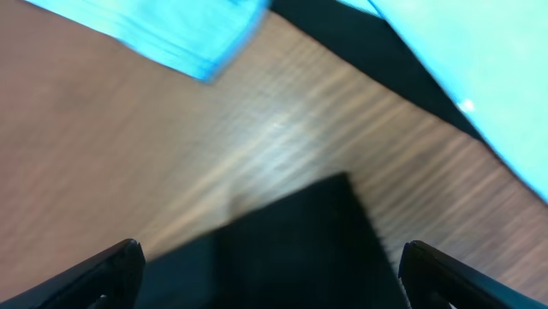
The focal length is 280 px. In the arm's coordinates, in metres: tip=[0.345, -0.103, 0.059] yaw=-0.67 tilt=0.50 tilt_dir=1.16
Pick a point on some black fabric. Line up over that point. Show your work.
Black fabric: pixel (351, 31)
Going straight down, the gripper lands at: (288, 219)
Offset right in the picture ≈ 0.036 m
Offset up in the picture ≈ 0.106 m
Picture right, in the arm's axes = (cos(yaw), sin(yaw)) = (cos(-0.67), sin(-0.67)) = (0.784, -0.621)
Picture up, in the arm's axes = (-sin(yaw), cos(yaw)) = (0.621, 0.784)
Move = offset right × picture right + offset up × picture up = 0.036 × (0.784, -0.621) + 0.106 × (0.621, 0.784) = (0.094, 0.061) m
New position = tip + move = (0.345, -0.103) + (0.094, 0.061) = (0.439, -0.042) m
Length of the move = √(0.094² + 0.061²) = 0.112 m
Lined up already (within 0.02 m)? 0.112 ≥ 0.02, so no
